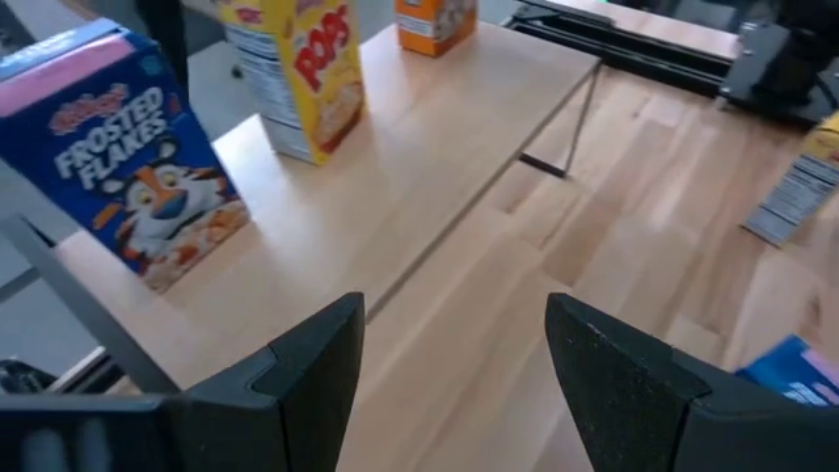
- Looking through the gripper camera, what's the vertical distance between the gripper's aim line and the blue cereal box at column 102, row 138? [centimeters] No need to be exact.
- 3 cm up
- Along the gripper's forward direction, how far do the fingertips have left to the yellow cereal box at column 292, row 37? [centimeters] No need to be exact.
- 16 cm
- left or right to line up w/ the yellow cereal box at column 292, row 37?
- left
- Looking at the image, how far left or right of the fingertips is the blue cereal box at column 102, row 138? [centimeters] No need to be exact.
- 15 cm to the left
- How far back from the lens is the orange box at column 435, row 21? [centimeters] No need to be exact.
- 35 cm
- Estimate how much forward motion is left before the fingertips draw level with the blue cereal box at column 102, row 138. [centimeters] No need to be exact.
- 9 cm
